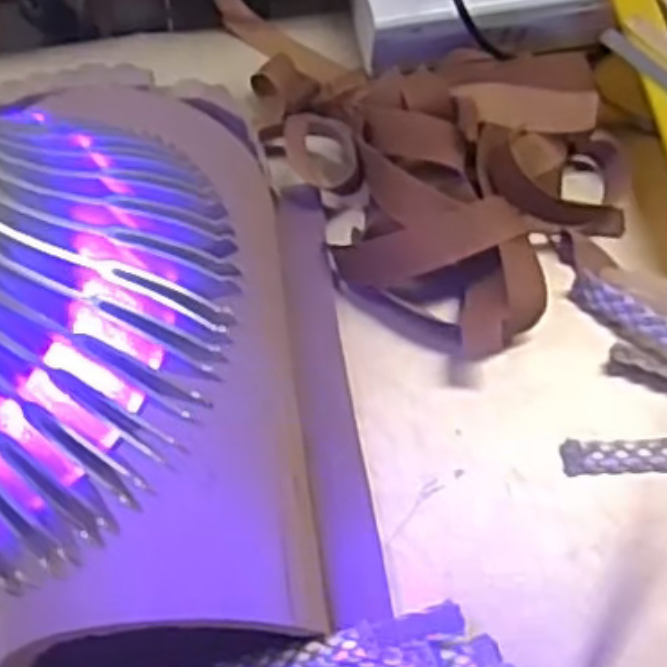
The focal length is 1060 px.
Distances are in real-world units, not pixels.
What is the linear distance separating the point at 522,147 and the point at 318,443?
161 millimetres

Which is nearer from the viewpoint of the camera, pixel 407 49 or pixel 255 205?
pixel 255 205

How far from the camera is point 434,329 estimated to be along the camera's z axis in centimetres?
46.6

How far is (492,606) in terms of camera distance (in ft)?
1.377

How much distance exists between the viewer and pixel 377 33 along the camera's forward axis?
0.488 meters

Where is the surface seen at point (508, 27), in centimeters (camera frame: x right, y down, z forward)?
(8.1, -14.3, 50.0)

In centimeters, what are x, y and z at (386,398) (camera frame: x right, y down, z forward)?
(2.2, 2.7, 44.9)

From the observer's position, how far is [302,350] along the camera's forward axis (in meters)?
0.444

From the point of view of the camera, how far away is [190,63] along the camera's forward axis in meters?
0.509

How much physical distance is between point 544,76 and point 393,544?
0.714ft

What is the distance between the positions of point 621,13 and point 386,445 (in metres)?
0.221

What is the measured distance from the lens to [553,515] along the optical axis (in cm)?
43.6

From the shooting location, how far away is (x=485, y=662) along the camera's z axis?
1.322ft

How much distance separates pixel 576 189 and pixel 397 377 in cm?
12.5

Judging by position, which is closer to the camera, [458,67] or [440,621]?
[440,621]

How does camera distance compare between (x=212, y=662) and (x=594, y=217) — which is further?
(x=594, y=217)

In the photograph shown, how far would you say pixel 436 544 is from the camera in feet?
1.405

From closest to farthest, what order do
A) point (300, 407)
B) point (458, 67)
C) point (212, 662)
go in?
point (212, 662), point (300, 407), point (458, 67)

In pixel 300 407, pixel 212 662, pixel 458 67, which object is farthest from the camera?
pixel 458 67

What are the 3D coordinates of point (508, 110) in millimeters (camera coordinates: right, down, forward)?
(76, -98, 470)

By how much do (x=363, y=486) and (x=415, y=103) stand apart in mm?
165

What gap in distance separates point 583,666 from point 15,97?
29.8 centimetres

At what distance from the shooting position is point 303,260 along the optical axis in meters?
0.459
